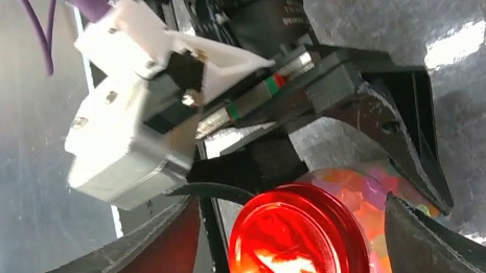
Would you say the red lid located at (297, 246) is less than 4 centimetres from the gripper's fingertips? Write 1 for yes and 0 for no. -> 1
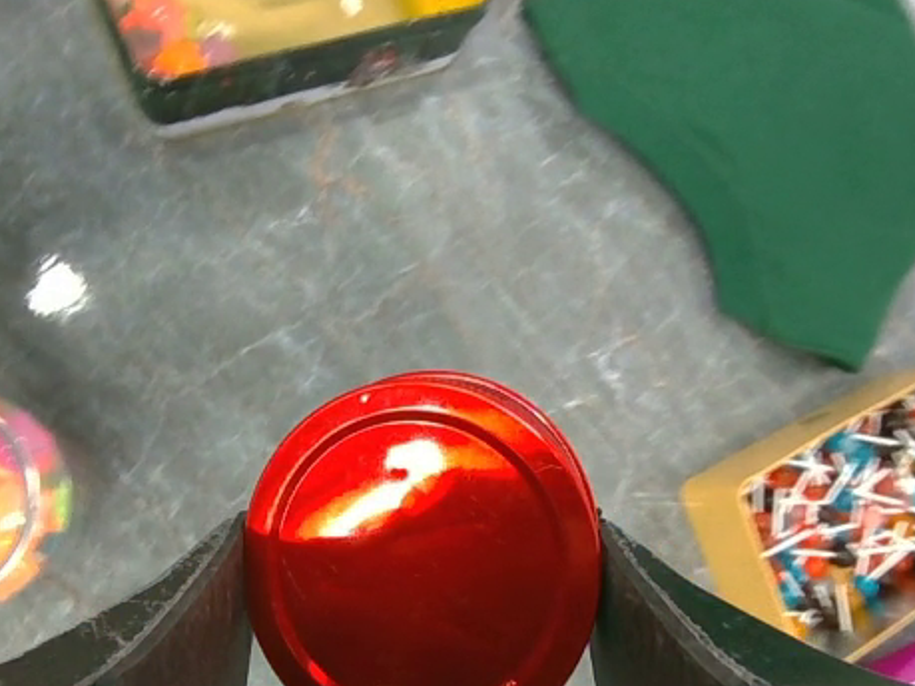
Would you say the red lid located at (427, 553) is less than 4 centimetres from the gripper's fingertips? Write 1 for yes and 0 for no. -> 1
